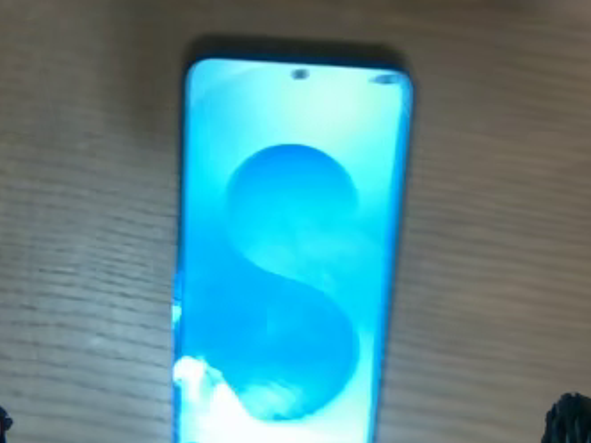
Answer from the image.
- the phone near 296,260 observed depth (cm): 19.8
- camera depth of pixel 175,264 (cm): 20.4
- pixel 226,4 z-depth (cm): 18.6
